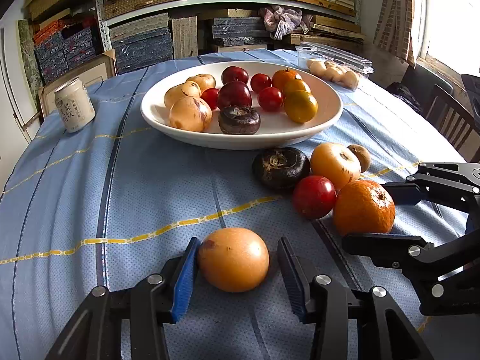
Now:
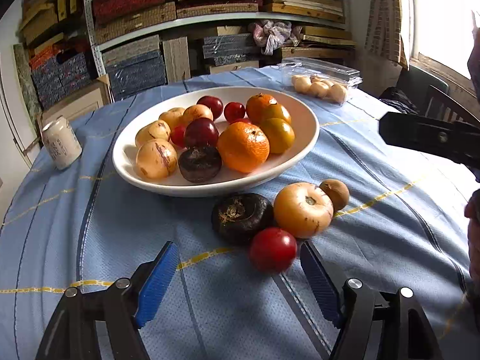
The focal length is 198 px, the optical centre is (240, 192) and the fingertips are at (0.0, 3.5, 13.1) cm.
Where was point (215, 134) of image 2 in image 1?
[249, 97]
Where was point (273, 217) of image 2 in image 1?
[311, 169]
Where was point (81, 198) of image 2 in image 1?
[100, 155]
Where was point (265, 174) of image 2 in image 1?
[304, 130]
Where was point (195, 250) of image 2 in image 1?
[235, 198]
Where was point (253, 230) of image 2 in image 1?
[296, 178]
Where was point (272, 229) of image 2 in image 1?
[314, 176]
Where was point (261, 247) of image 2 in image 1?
[306, 192]
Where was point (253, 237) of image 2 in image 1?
[297, 183]
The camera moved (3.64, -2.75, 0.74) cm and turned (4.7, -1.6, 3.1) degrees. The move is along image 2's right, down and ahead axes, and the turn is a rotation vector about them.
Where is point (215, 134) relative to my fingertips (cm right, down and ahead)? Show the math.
In image 1: (249, 97)
Lens distortion: small
With the camera's turn undone = (249, 97) rotated by (-4.7, 1.6, -3.1) degrees = (250, 116)
Parallax in x = 250 - 215 = 35 px
Pixels from centre = 250 - 240 = 10 px
Depth = (focal length · move right - pixels from centre · move ahead) / parallax = (198 · 3.64 - 10 · 0.74) / 35 = (720.72 - 7.4) / 35 = 713.32 / 35 = 20.4 cm
Right of the camera ≈ -2.6 cm
Down from the camera ≈ -6.2 cm
Offset = (right, down, depth) - fingertips = (-2.6, -6.2, 20.4) - (0.0, 3.5, 13.1) = (-2.6, -9.7, 7.3) cm
Between the fingers? no
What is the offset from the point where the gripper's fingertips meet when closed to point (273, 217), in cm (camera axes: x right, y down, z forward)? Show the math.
In image 1: (311, 169)
Lens distortion: too large to triangulate
Estimated depth ≈ 14.3 cm
Right of the camera = (x - centre x) · depth / focal length = (273 - 240) · 14.3 / 198 = 2.4 cm
Down from the camera = (y - centre y) · depth / focal length = (217 - 192) · 14.3 / 198 = 1.8 cm
Offset = (right, down, depth) - fingertips = (2.4, 1.8, 14.3) - (0.0, 3.5, 13.1) = (2.4, -1.7, 1.2) cm
Between the fingers? no
